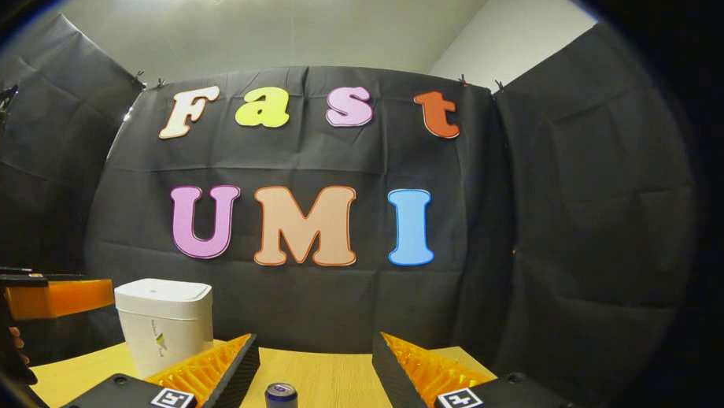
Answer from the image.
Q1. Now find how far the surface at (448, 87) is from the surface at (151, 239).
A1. about 1.644 meters

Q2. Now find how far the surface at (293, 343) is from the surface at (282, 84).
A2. about 1.253 meters

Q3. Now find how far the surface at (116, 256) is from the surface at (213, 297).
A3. about 0.500 meters

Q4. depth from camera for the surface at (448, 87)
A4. about 1.252 meters

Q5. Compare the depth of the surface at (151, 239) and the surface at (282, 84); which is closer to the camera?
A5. the surface at (151, 239)

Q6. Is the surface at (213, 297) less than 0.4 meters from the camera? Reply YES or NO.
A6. NO

